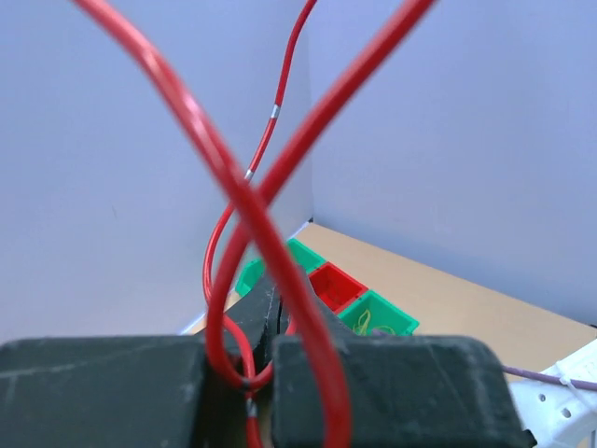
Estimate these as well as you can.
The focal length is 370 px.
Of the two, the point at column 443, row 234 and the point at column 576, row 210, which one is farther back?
the point at column 443, row 234

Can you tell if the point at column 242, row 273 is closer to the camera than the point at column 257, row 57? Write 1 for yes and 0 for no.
0

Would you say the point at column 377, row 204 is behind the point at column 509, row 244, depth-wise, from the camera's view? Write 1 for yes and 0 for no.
1

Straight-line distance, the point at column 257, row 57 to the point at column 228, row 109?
12.3 cm

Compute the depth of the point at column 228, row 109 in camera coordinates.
68.0 cm

